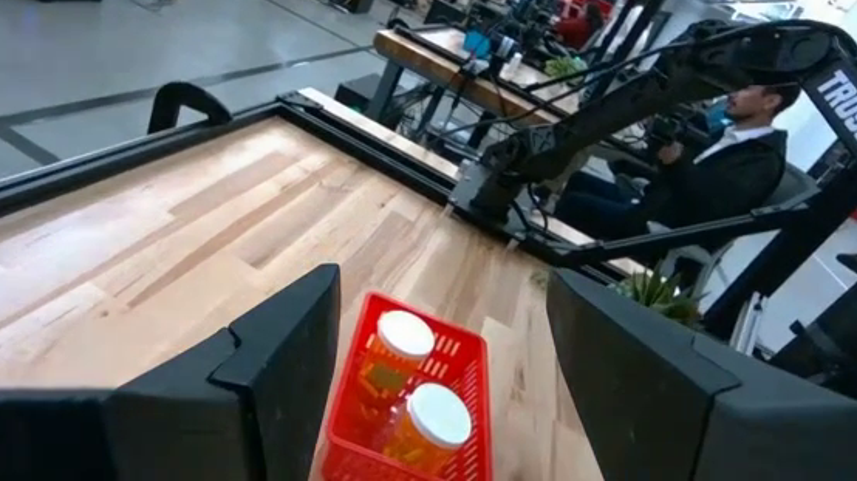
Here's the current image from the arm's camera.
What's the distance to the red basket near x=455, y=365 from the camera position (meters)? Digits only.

0.438

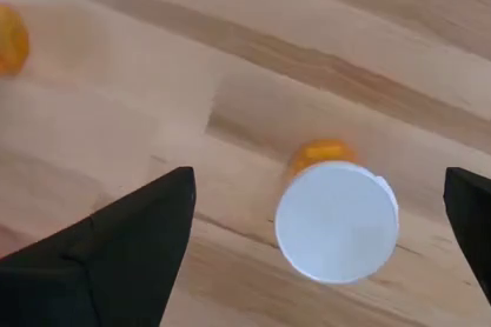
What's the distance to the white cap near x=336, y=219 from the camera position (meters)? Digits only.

0.136

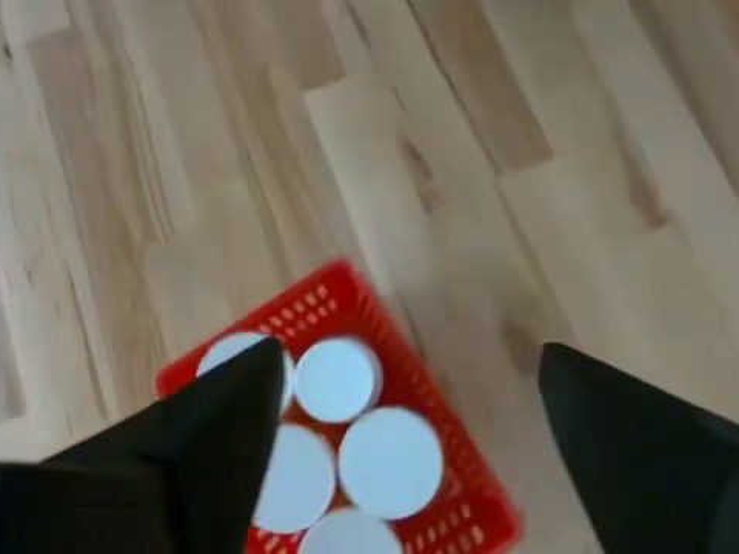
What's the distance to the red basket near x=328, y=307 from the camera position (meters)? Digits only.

0.253

